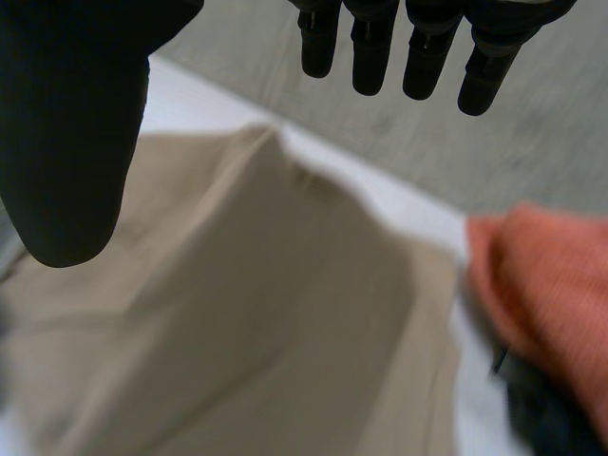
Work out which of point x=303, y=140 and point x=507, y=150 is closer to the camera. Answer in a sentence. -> Of point x=303, y=140 and point x=507, y=150, the one in front from the camera's view is point x=507, y=150.
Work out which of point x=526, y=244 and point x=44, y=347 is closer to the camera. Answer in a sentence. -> Of point x=526, y=244 and point x=44, y=347, the one in front from the camera's view is point x=44, y=347.
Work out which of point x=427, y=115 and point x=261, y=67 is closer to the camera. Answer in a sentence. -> Of point x=427, y=115 and point x=261, y=67, the one in front from the camera's view is point x=427, y=115.
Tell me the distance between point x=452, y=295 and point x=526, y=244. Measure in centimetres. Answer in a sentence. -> The segment joining point x=452, y=295 and point x=526, y=244 has a length of 9.6 centimeters.
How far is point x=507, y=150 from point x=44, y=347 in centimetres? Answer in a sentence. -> The segment joining point x=507, y=150 and point x=44, y=347 has a length of 57.8 centimeters.
